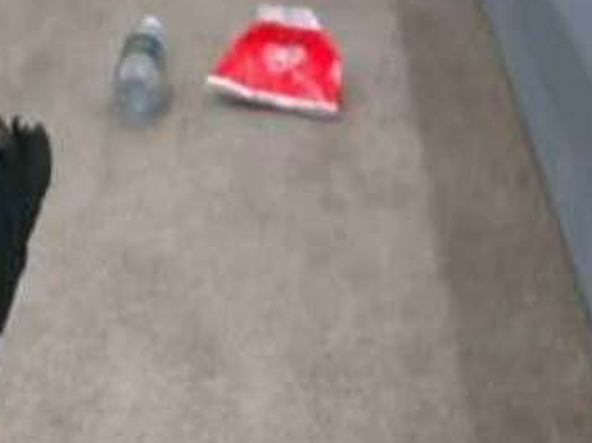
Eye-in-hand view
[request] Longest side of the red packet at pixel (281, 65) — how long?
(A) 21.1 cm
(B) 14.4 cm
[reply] B
